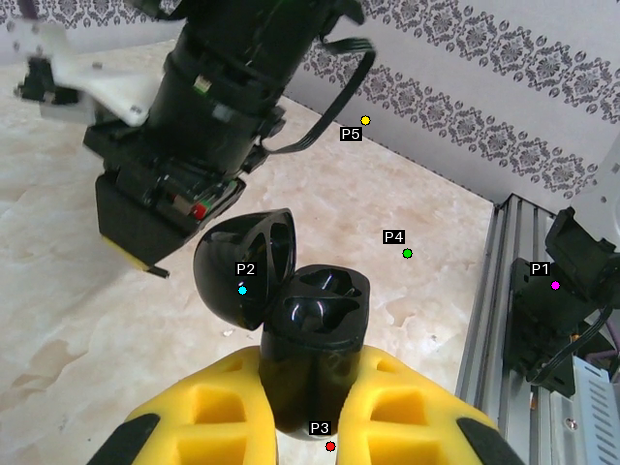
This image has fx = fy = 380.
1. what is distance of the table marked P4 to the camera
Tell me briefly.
About 47.5 cm.
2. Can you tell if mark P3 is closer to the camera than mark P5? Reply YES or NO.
YES
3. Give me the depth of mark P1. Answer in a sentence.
Mark P1 sits about 40.3 cm away.
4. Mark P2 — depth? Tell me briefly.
Looks like 7.3 cm.
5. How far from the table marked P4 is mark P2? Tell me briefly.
Just about 42.6 cm.
